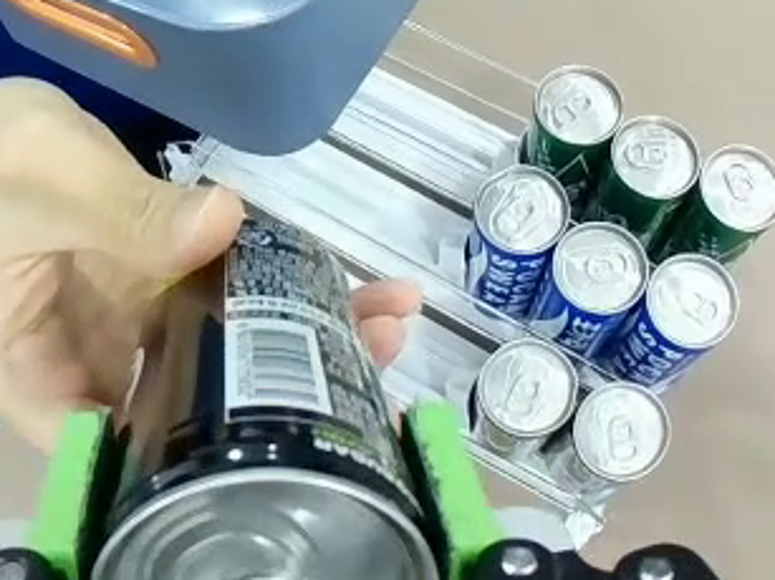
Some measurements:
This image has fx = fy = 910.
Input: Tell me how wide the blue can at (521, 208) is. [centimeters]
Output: 4.5 cm
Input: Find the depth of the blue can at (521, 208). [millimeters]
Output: 480 mm
